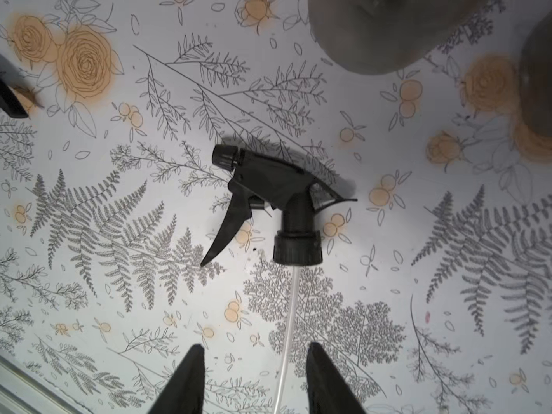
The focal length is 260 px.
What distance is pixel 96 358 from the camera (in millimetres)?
212

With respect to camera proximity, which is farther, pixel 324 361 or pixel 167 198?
pixel 167 198

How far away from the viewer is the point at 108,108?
0.171 metres

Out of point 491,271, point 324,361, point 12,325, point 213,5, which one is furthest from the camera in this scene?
point 12,325

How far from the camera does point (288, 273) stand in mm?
188

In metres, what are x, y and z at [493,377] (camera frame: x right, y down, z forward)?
(0.151, 0.111, 0.196)

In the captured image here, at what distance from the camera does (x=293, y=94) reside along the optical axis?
6.49 inches

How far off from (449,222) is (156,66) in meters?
0.210

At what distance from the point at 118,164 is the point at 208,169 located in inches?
2.62

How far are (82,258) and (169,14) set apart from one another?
177 millimetres

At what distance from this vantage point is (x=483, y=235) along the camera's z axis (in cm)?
17.7

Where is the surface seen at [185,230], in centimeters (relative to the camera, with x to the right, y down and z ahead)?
(-6.7, 1.6, 18.5)

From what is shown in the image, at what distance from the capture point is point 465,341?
0.192 m

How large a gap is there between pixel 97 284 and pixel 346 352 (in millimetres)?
200

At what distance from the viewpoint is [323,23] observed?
147 mm

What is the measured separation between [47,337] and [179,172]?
7.42 inches

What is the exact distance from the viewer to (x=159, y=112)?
0.557ft

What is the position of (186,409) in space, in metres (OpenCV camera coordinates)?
(-0.025, 0.052, 0.069)

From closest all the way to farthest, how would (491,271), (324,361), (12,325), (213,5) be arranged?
(324,361) < (213,5) < (491,271) < (12,325)

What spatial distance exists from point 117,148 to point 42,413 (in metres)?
0.256

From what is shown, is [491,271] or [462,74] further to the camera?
[491,271]

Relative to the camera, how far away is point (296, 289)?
0.622ft

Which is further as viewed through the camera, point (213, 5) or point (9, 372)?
point (9, 372)
